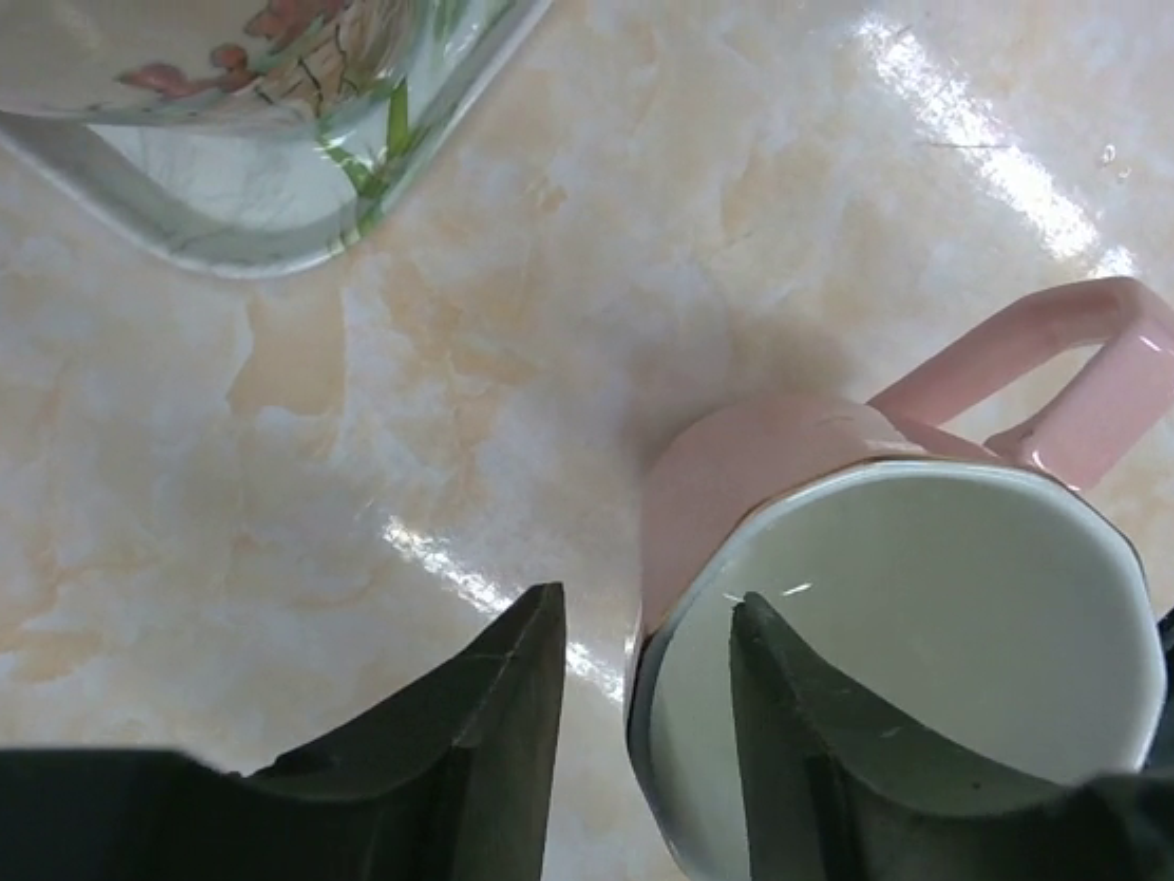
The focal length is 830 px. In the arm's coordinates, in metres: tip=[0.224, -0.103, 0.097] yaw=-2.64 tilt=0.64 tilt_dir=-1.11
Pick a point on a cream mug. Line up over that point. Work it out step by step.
Cream mug: at (944, 565)
Spot straight below the gripper: (643, 614)
Offset right in the picture ≈ 0.058 m
Offset up in the picture ≈ 0.006 m
Picture right, in the arm's axes = (cos(yaw), sin(yaw)) = (cos(-2.64), sin(-2.64)) = (-0.877, -0.481)
Picture up, in the arm's axes = (-sin(yaw), cos(yaw)) = (0.481, -0.877)
Move = offset right × picture right + offset up × picture up = 0.058 × (-0.877, -0.481) + 0.006 × (0.481, -0.877) = (-0.048, -0.033) m
Goal = tip + move = (0.224, -0.103) + (-0.048, -0.033) = (0.176, -0.136) m
Length of the move = √((-0.048)² + (-0.033)²) = 0.058 m
Lined up to begin with (within 0.02 m)? 0.058 ≥ 0.02, so no
